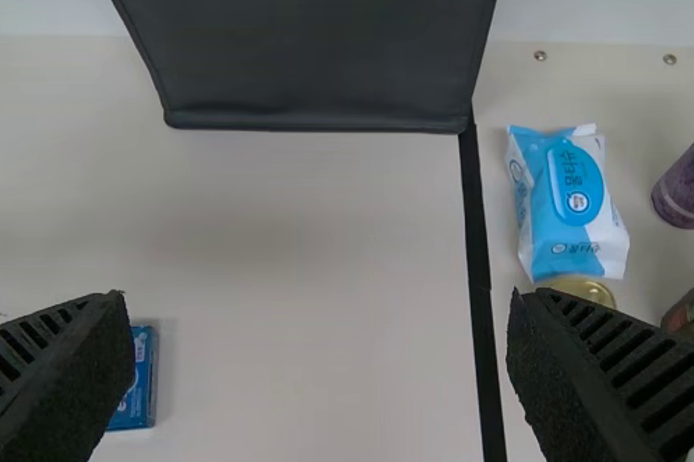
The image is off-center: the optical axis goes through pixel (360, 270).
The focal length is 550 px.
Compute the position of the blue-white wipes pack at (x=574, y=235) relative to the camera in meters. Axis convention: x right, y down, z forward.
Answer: (0.175, -0.028, 0.445)
